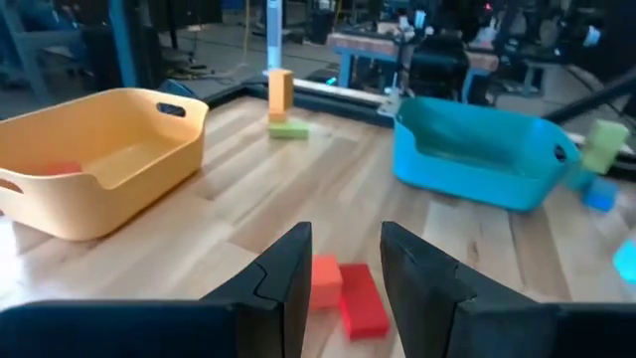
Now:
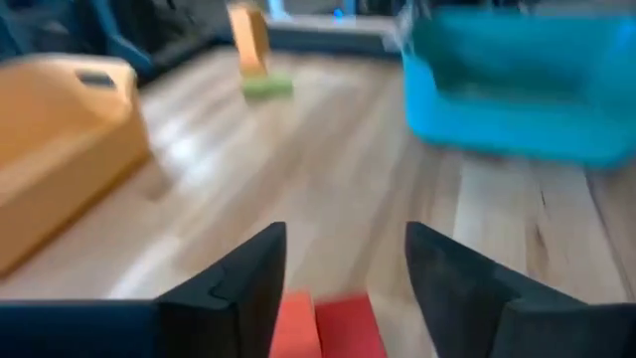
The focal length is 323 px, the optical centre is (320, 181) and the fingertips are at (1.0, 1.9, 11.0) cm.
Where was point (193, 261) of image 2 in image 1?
[244, 240]
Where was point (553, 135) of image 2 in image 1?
[488, 187]
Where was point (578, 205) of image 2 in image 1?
[502, 234]
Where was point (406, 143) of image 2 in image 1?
[392, 183]
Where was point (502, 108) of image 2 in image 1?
[457, 166]
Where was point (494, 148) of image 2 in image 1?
[452, 194]
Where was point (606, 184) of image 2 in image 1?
[521, 224]
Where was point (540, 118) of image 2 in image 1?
[480, 175]
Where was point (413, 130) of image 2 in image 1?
[397, 175]
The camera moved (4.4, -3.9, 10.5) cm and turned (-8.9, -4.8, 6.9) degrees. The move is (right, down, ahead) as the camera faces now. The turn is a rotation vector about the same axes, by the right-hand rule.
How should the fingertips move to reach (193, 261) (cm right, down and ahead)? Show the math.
Match in image 1: (244, 240)
Lens distortion: small
With the camera's turn undone = (244, 240) rotated by (8.9, 4.8, -6.9) degrees = (278, 196)
Shift in x = 278 - 193 = 85 px
Pixels from centre = 278 - 320 = -42 px
Depth = (focal length * move right - pixels from centre * move ahead) / shift = (323 * 4.4 - (-42) * 10.5) / 85 = (1421.2 - (-441)) / 85 = 1862.2 / 85 = 21.9 cm
Right of the camera = (x - centre x) * depth / focal length = (193 - 320) * 21.9 / 323 = -8.6 cm
Down from the camera = (y - centre y) * depth / focal length = (261 - 181) * 21.9 / 323 = 5.4 cm
From the fingertips = (right, down, depth) - fingertips = (-8.6, 5.4, 21.9) - (1.0, 1.9, 11.0) = (-9.6, 3.5, 10.9) cm
Is that point where the fingertips would close? no
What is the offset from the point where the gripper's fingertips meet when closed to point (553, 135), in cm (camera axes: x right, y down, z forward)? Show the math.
Match in image 1: (488, 187)
Lens distortion: small
With the camera's turn undone = (488, 187) rotated by (8.9, 4.8, -6.9) degrees = (523, 112)
Shift in x = 523 - 553 = -30 px
Pixels from centre = 523 - 320 = 203 px
Depth = (focal length * move right - pixels from centre * move ahead) / shift = (323 * 4.4 - 203 * 10.5) / (-30) = (1421.2 - 2131.5) / (-30) = -710.3 / (-30) = 23.7 cm
Right of the camera: about 17.3 cm
Down from the camera: about -3.4 cm
From the fingertips = (right, down, depth) - fingertips = (17.3, -3.4, 23.7) - (1.0, 1.9, 11.0) = (16.3, -5.3, 12.7) cm
Is that point where the fingertips would close? no
